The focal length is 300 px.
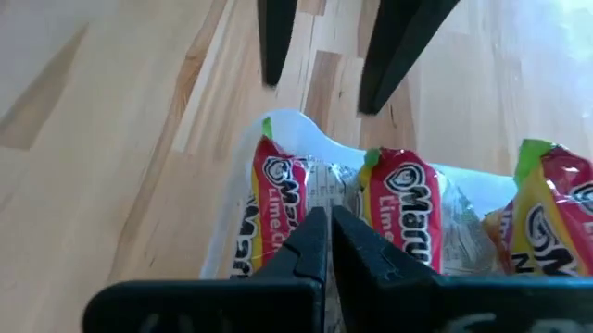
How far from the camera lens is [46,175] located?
20.1 cm

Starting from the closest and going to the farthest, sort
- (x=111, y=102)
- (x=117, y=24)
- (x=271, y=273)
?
(x=271, y=273), (x=111, y=102), (x=117, y=24)

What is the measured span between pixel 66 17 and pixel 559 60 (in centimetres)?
42.7

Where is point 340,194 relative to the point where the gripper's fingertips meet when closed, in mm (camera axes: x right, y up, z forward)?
(4, 8, 8)

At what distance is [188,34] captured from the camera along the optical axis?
0.25m

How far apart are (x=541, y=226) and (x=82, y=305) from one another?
23.3 cm

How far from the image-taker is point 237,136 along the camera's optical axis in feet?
0.72

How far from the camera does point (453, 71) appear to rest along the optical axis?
25.2 centimetres

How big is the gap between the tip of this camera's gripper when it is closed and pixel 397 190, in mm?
27

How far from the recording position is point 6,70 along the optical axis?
0.755 ft

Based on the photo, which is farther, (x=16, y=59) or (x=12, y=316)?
(x=16, y=59)

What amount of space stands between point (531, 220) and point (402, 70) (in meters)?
0.07

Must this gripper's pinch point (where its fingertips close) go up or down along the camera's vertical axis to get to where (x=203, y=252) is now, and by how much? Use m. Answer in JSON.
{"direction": "down", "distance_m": 0.036}

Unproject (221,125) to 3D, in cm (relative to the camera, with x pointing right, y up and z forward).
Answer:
(-6.0, 3.1, 22.2)

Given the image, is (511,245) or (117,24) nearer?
(511,245)

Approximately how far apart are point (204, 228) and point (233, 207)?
0.02 m

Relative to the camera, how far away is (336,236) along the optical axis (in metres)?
0.09

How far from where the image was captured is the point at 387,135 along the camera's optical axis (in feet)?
0.74

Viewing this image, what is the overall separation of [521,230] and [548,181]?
21mm

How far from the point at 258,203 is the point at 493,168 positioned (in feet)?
0.62

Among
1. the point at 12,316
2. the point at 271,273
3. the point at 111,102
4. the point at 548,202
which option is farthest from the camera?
the point at 111,102

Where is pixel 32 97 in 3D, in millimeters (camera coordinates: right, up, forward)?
(-202, 52, 223)

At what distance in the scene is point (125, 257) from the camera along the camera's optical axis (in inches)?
7.28

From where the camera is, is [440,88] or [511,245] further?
[440,88]

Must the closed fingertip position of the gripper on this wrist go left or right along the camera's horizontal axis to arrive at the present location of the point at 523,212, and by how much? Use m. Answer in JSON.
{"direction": "right", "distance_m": 0.076}

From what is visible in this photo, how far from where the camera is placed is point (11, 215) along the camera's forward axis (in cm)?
19.0

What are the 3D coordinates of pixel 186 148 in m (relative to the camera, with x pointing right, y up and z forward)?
(-0.083, 0.013, 0.214)
